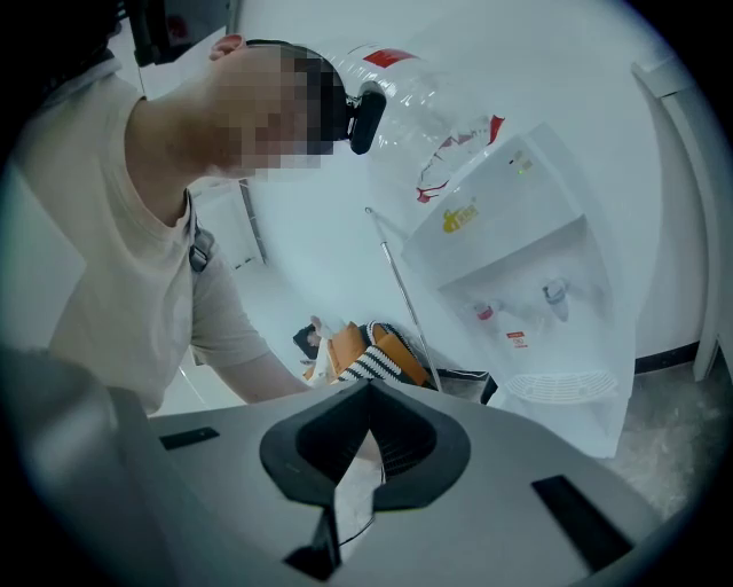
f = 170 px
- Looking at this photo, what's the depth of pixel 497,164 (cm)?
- 12.7 centimetres
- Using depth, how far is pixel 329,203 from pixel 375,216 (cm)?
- 33.8 centimetres
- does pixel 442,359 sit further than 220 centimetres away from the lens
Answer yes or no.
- No
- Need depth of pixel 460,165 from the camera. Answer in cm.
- 22.3 centimetres
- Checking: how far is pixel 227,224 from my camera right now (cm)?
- 206.3 centimetres
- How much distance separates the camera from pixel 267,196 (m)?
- 1.434 metres
